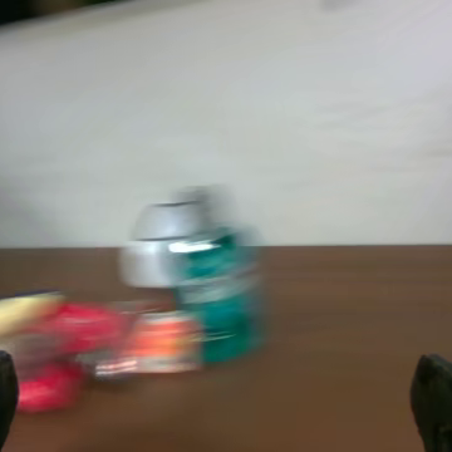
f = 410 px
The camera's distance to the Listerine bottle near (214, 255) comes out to 376mm.
